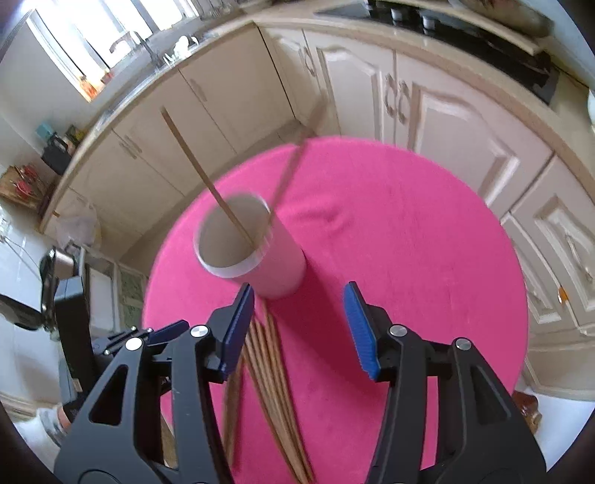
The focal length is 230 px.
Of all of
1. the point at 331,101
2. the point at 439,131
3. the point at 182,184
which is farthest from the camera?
the point at 182,184

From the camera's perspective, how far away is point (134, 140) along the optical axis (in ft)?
2.81

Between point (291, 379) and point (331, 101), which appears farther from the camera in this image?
point (331, 101)

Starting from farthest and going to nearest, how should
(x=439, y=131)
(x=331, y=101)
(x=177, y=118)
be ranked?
(x=177, y=118) → (x=331, y=101) → (x=439, y=131)

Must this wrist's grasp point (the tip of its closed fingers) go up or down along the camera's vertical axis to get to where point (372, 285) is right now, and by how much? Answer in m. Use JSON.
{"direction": "down", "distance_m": 0.025}

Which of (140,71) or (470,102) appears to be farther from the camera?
(140,71)

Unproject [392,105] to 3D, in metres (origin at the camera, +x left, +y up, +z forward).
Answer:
(-0.262, 0.348, 0.538)

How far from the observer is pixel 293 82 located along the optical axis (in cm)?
97.6

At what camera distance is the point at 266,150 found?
139.5 cm

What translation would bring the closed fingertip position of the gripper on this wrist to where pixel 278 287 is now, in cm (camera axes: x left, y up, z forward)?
(2.3, -2.4, 10.9)

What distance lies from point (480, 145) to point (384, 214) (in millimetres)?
331

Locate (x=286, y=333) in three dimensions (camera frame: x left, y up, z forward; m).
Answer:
(0.015, -0.120, 0.245)

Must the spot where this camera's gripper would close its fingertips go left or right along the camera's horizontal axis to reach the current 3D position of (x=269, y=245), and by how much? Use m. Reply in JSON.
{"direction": "left", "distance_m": 0.024}

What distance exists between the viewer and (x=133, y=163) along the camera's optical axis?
3.066ft

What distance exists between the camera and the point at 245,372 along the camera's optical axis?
234 mm

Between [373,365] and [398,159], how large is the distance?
30.1 centimetres

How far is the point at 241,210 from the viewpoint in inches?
8.49

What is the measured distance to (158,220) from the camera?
4.281 feet

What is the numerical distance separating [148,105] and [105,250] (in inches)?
40.52

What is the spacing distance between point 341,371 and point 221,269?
166mm

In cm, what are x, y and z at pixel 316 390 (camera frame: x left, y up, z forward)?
(-1.9, -17.7, 20.8)

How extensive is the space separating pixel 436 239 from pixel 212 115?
46.10 inches

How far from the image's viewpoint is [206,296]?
29.2 centimetres

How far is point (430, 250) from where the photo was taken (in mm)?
240

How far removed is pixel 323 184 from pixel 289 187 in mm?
50

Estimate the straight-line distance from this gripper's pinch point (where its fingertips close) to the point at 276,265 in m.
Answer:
0.08
